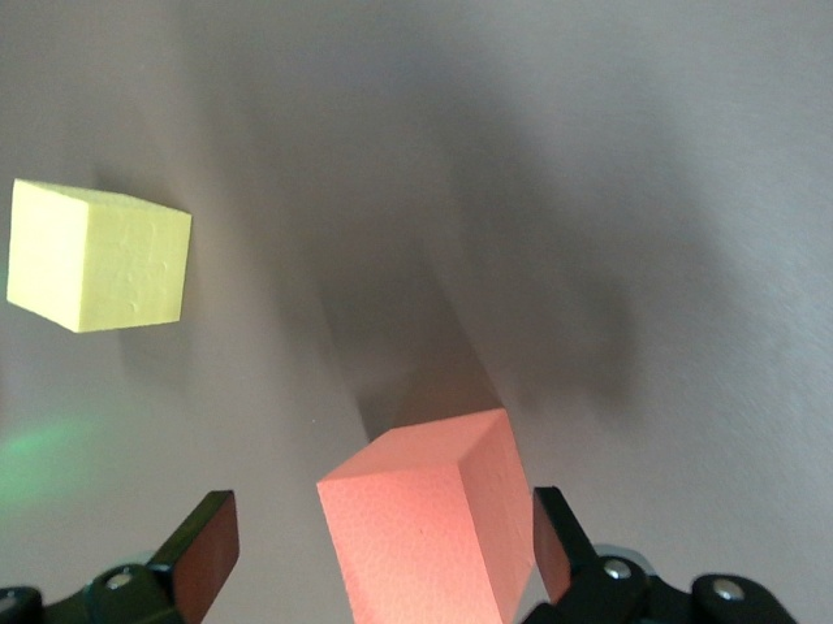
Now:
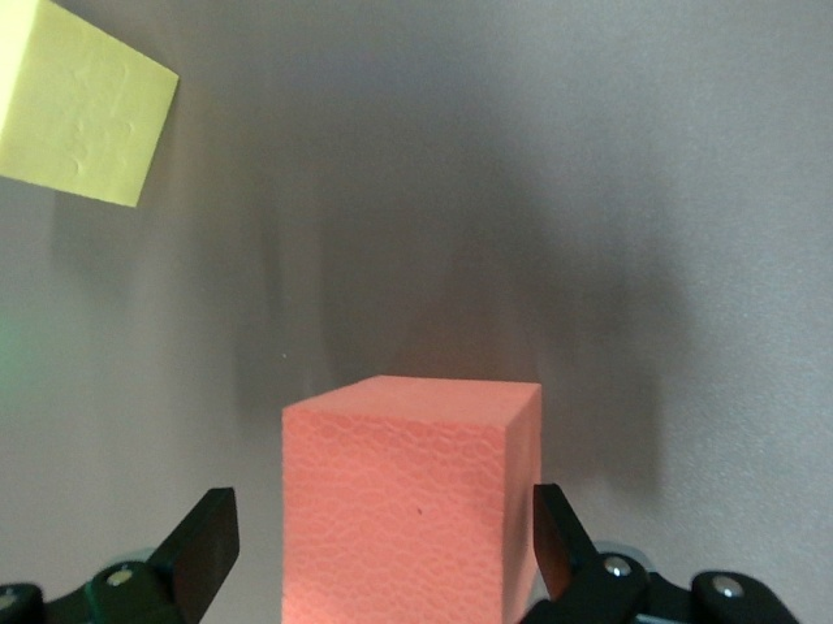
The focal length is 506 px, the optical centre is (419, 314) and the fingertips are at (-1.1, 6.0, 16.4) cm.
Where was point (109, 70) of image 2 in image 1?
[142, 232]
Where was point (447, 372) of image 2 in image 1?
[439, 415]
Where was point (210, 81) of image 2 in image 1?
[216, 208]
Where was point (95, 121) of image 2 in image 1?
[139, 270]
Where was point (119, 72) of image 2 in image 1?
[148, 230]
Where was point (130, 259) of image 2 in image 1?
[183, 360]
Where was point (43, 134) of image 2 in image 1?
[107, 293]
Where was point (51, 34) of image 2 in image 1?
[100, 226]
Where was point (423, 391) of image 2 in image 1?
[416, 440]
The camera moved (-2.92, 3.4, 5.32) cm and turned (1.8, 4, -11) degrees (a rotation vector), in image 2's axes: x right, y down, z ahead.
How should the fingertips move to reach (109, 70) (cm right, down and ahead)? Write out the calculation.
Match in image 1: (142, 232)
Lens distortion: small
Without the rotation = (142, 232) rotated by (-1.8, -4, 11) degrees = (117, 189)
Disparity in y = 189 - 70 = 119 px
Pixels from centre = 189 - 314 = -125 px
Depth = (focal length * move down - pixels from centre * move ahead) / disparity = (506 * 3.4 - (-125) * 5.32) / 119 = (1720.4 - (-665)) / 119 = 2385.4 / 119 = 20.0 cm
Right of the camera ~ -12.4 cm
Down from the camera ~ -9.8 cm
From the fingertips = (right, down, depth) - fingertips = (-12.4, -9.8, 20.0) - (-1.1, 6.0, 16.4) = (-11.3, -15.8, 3.6) cm
Would the fingertips close on that exact spot? no
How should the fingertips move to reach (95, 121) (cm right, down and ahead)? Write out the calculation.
Match in image 1: (139, 270)
Lens distortion: small
Without the rotation = (139, 270) rotated by (-1.8, -4, 11) degrees = (105, 226)
Disparity in y = 226 - 121 = 105 px
Pixels from centre = 226 - 314 = -88 px
Depth = (focal length * move down - pixels from centre * move ahead) / disparity = (506 * 3.4 - (-88) * 5.32) / 105 = (1720.4 - (-468.16)) / 105 = 2188.56 / 105 = 20.8 cm
Right of the camera ~ -13.5 cm
Down from the camera ~ -8.1 cm
From the fingertips = (right, down, depth) - fingertips = (-13.5, -8.1, 20.8) - (-1.1, 6.0, 16.4) = (-12.4, -14.1, 4.4) cm
Would the fingertips close on that exact spot? no
